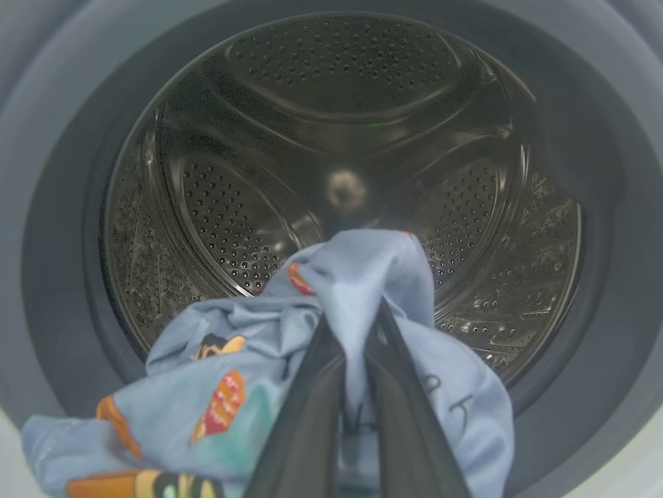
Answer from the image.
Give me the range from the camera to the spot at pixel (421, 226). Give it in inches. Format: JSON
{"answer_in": 17.6}

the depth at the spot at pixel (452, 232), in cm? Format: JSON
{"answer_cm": 44.2}

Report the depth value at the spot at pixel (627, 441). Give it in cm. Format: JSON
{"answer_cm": 14.7}

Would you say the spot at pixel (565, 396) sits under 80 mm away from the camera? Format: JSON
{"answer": false}

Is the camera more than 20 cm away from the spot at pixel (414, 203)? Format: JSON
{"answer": true}

